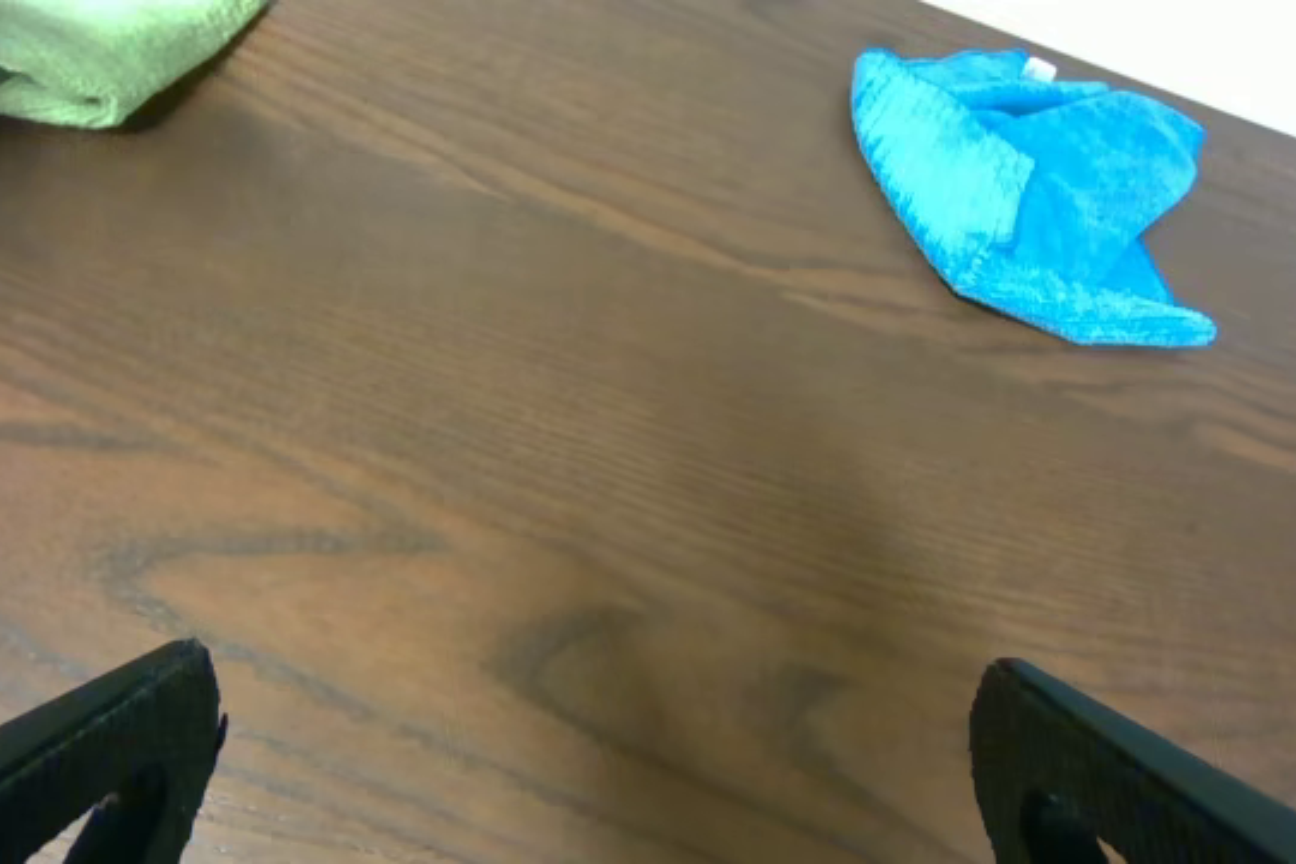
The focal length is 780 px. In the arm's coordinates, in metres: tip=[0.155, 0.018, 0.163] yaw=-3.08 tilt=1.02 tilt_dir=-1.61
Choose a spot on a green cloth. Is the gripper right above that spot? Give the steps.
Green cloth: at (51, 61)
Spot straight below the gripper: (492, 851)
Offset right in the picture ~ -0.209 m
Offset up in the picture ~ 0.279 m
Picture right, in the arm's axes = (cos(yaw), sin(yaw)) = (cos(-3.08), sin(-3.08)) = (-0.998, -0.062)
Picture up, in the arm's axes = (-sin(yaw), cos(yaw)) = (0.062, -0.998)
Move = offset right * picture right + offset up * picture up = -0.209 * (-0.998, -0.062) + 0.279 * (0.062, -0.998) = (0.226, -0.265) m
Goal = tip + move = (0.155, 0.018) + (0.226, -0.265) = (0.381, -0.247) m
Length of the move = sqrt(0.226**2 + (-0.265)**2) = 0.348 m
Lined up (within 0.02 m)? 0.348 >= 0.02, so no
